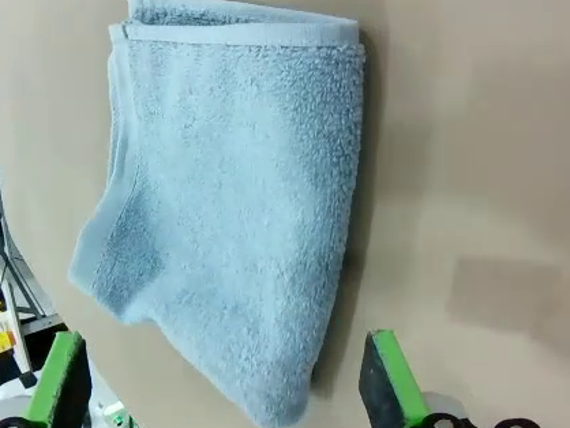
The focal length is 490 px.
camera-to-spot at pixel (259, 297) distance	20.6 centimetres
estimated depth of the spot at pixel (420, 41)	14.8 centimetres
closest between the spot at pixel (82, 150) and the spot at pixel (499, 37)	the spot at pixel (499, 37)
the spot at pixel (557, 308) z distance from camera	13.3 centimetres
